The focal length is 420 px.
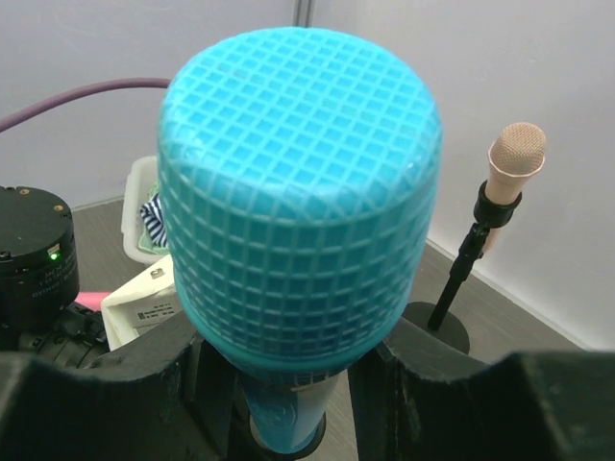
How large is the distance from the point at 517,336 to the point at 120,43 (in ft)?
2.54

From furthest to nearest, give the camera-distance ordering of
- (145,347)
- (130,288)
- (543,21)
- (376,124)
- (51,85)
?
(51,85)
(543,21)
(130,288)
(145,347)
(376,124)

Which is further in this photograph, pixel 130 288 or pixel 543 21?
pixel 543 21

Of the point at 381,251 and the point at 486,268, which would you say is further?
the point at 486,268

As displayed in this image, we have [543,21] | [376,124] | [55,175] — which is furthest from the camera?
[55,175]

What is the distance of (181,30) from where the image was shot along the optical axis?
73.1cm

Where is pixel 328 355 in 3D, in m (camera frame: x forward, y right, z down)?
(0.077, 0.004, 0.023)

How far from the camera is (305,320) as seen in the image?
0.222 ft

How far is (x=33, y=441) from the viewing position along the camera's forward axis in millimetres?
36

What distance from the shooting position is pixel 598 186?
0.57 m

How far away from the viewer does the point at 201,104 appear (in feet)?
0.20

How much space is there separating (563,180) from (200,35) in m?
0.65

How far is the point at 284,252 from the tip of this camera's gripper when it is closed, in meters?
0.09

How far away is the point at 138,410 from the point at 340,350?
0.04 meters

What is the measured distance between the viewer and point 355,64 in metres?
0.07

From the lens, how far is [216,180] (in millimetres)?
56

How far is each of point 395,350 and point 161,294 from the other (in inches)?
4.85

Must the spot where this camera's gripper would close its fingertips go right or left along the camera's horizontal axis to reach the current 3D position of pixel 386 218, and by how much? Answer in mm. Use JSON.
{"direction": "right", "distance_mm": 17}

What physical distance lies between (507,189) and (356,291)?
1.339 feet

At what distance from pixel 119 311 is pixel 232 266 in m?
0.14

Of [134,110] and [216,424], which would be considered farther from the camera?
[134,110]

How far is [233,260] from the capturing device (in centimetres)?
6.1

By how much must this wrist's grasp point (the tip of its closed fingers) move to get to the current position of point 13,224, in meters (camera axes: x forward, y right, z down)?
(0.045, -0.135, -0.023)

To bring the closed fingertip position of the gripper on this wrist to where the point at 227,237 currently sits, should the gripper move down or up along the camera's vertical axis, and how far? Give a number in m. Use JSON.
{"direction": "up", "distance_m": 0.019}

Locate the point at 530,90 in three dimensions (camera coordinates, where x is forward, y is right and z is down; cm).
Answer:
(60.0, 32.1, -20.1)

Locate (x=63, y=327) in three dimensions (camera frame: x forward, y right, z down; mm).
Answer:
(225, -134, 53)

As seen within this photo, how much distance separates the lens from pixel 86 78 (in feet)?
2.22
